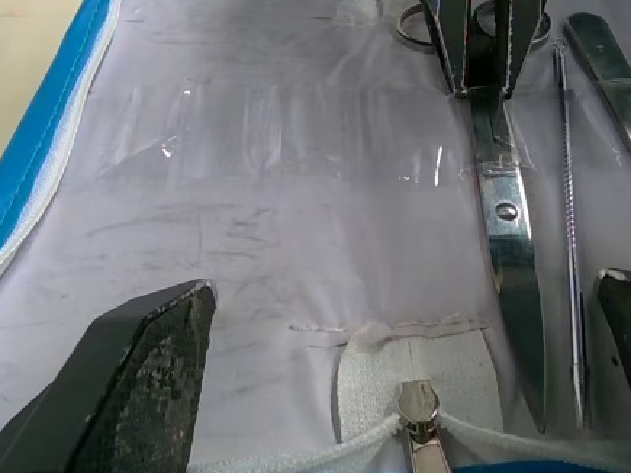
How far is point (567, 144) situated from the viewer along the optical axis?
4.95 inches

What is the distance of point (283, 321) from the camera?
0.351ft

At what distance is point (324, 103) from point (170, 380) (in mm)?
87

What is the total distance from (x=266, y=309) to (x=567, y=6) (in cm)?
12.8

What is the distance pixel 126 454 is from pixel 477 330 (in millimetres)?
62

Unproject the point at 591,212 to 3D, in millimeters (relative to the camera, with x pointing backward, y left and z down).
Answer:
(-113, -56, -5)

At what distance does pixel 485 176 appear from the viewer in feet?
0.403

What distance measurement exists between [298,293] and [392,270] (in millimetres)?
19

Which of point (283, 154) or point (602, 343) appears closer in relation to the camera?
point (602, 343)

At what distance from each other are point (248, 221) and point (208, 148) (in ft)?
0.087

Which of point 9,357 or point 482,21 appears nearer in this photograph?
point 9,357

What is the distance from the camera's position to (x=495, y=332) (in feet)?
0.325

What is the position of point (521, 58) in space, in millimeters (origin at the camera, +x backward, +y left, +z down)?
(-136, -51, -44)

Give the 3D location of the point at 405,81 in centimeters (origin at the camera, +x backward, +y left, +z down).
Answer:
(-14.7, -2.3, -4.0)

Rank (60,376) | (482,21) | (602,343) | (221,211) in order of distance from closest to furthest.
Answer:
(60,376), (602,343), (221,211), (482,21)

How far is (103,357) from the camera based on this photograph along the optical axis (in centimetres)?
6.9

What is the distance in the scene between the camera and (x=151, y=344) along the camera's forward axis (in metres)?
0.075

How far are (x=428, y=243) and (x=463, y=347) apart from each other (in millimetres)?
24

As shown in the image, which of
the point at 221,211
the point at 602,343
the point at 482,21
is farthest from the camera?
the point at 482,21

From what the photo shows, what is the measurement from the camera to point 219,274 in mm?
116

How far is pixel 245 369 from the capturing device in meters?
0.101

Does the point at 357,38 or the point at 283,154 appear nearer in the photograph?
the point at 283,154

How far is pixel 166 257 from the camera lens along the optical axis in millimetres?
120
